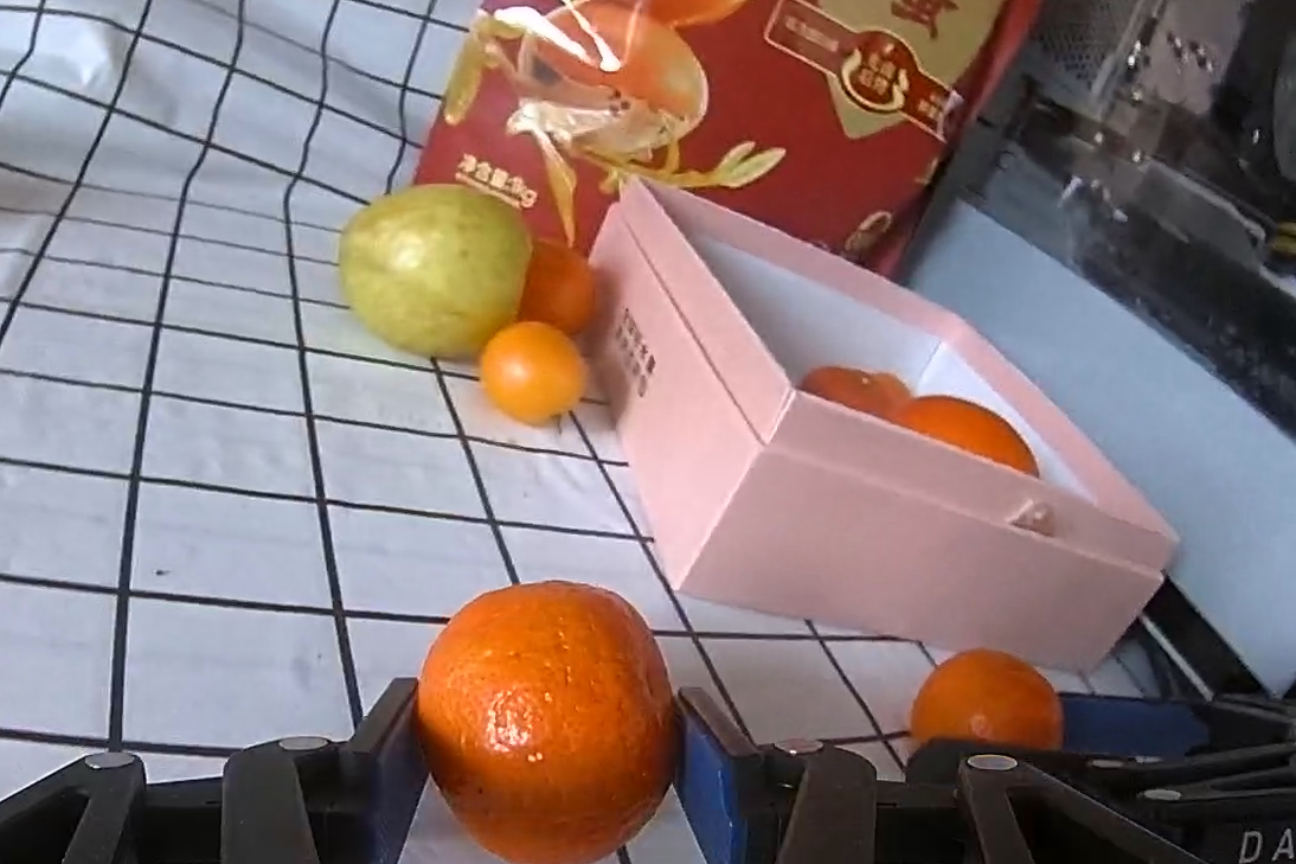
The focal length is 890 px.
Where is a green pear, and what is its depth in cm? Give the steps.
Position in the image: (430, 263)
Opposite edges: (338, 247), (522, 289)
Size in pixels = √((522 − 338)² + (289 − 247)²) = 189 px
True size ≈ 6.3 cm
Depth = focal length × true size / size in pixels = 890 × 6.3 / 189 = 29.7 cm
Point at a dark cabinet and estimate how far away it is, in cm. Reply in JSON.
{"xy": [1252, 183], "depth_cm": 29.8}
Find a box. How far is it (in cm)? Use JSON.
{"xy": [883, 526], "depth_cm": 23.8}
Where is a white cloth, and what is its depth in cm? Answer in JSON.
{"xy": [7, 420], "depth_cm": 19.4}
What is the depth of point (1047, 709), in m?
0.201
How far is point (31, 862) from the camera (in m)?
0.071
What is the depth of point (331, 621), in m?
0.187
